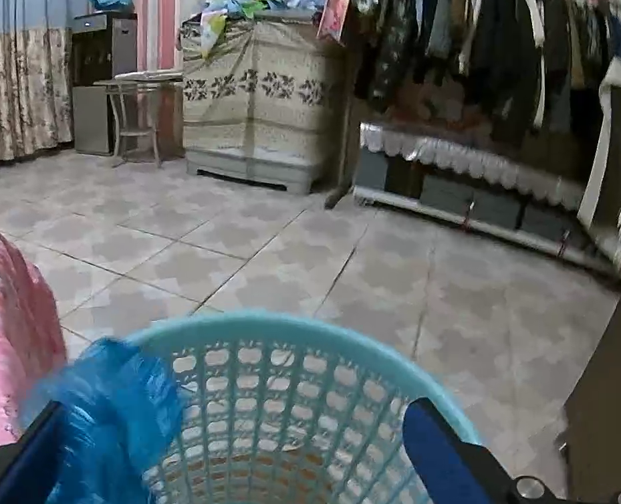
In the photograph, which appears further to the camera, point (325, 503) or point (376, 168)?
point (376, 168)

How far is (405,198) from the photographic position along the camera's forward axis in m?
1.959

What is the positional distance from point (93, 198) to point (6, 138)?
114.4 centimetres

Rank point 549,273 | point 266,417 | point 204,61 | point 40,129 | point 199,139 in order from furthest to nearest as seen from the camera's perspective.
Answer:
point 40,129 > point 199,139 > point 204,61 > point 549,273 > point 266,417

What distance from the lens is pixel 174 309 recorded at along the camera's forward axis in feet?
3.566

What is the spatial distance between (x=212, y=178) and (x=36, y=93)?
1501 millimetres

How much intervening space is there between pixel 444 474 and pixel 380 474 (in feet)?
0.699

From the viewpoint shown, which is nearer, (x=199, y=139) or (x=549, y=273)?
(x=549, y=273)

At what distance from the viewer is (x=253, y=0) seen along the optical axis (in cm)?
170.8

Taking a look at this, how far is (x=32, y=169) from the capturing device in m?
2.164

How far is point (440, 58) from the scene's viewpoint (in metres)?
1.535

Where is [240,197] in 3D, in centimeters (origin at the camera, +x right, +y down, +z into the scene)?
(-33.3, -26.4, 195.6)

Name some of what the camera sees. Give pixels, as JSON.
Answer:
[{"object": "basket", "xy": [369, 338]}]

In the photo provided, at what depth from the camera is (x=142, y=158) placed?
2463 mm

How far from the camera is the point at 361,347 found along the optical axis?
0.875 feet

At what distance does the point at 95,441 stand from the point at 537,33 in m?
1.873

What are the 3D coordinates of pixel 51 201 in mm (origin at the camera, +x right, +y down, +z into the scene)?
(-1243, -270, 1711)

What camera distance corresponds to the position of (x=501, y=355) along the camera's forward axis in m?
1.093
